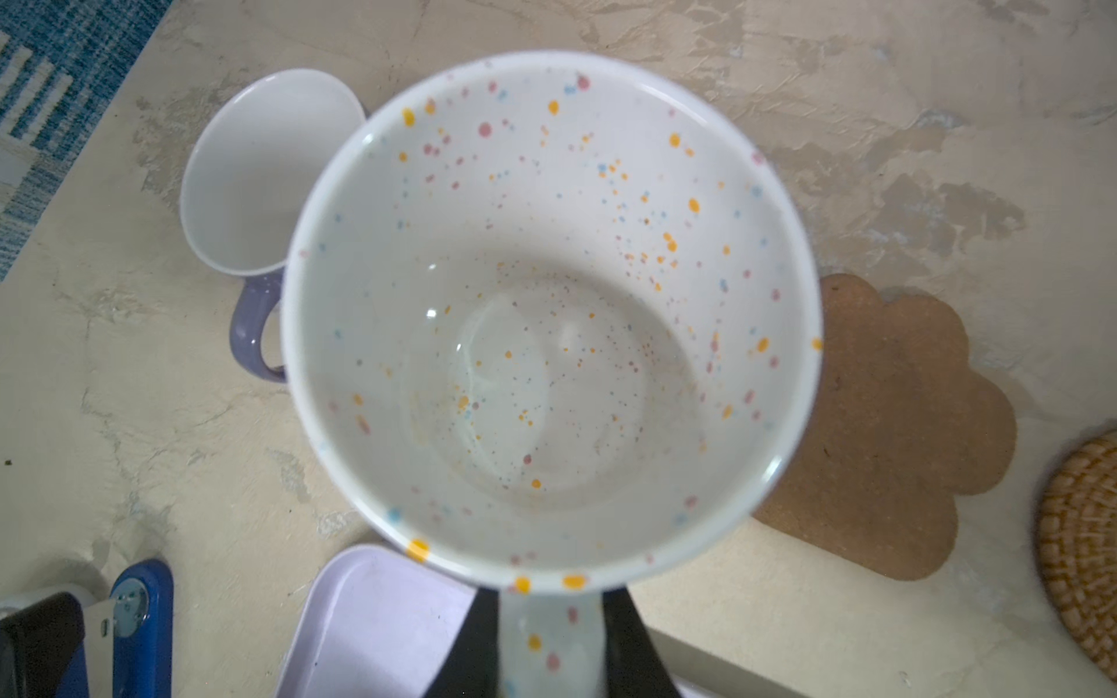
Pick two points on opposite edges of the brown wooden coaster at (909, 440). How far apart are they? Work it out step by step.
True size ≈ 11.9 cm
Edges: (861, 564), (936, 299)
Size in pixels = √((936 - 861)² + (564 - 299)²) = 275 px
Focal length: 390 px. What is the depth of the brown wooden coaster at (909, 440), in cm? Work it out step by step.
Distance from the camera = focal length · true size / size in pixels = 390 · 11.9 / 275 = 16.9 cm
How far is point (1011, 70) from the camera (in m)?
0.21
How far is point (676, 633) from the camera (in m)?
0.18
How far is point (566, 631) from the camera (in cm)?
6.6
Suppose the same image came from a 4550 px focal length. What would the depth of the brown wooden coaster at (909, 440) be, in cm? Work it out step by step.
Distance from the camera = focal length · true size / size in pixels = 4550 · 11.9 / 275 = 196.9 cm
